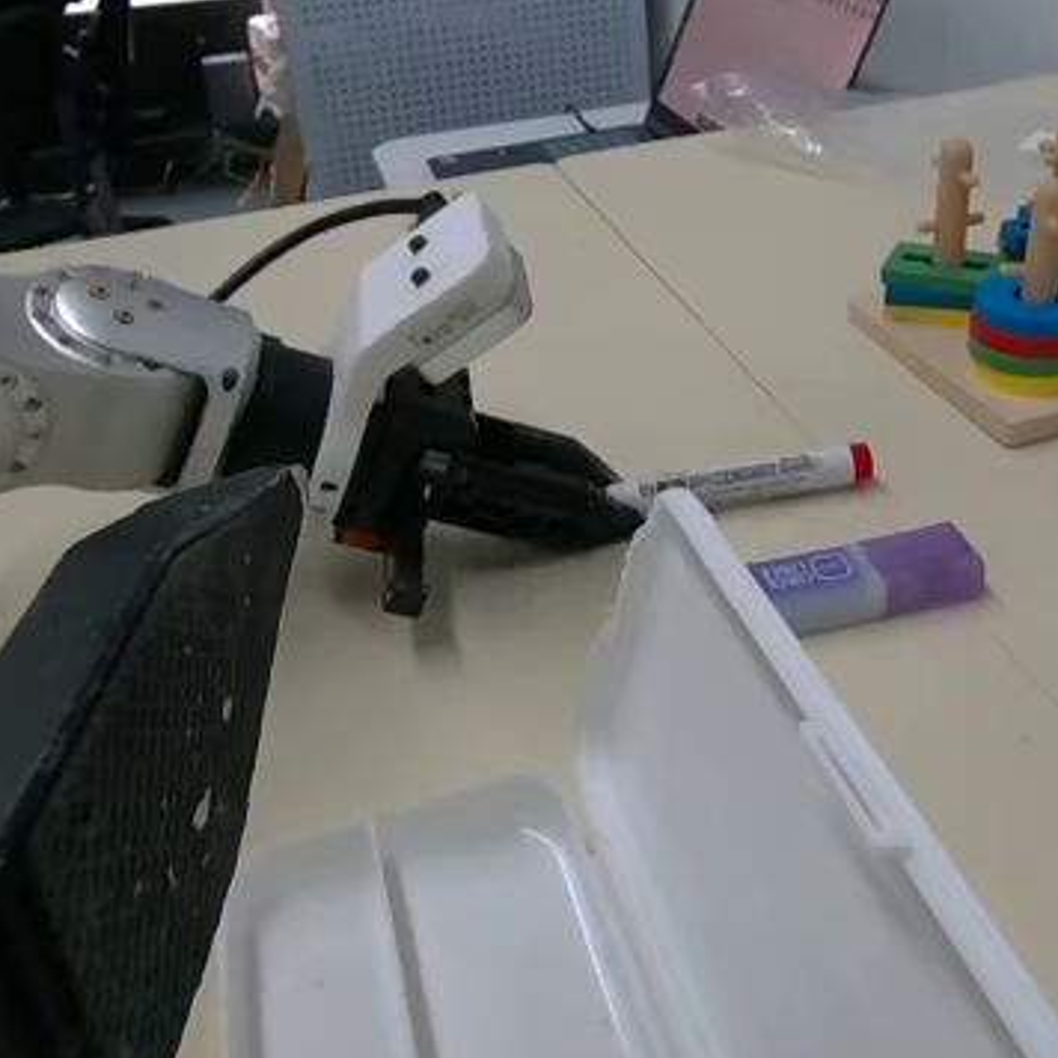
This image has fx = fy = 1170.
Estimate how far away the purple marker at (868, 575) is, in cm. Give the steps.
Actual size: about 2.3 cm
Edge pixels: (862, 546), (877, 619)
Apparent size = sqrt((877 - 862)^2 + (619 - 546)^2) = 75 px
Depth = focal length * actual size / apparent size = 1170 * 2.3 / 75 = 35.9 cm
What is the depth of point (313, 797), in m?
0.318
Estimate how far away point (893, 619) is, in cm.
37.1
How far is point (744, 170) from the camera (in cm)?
75.3
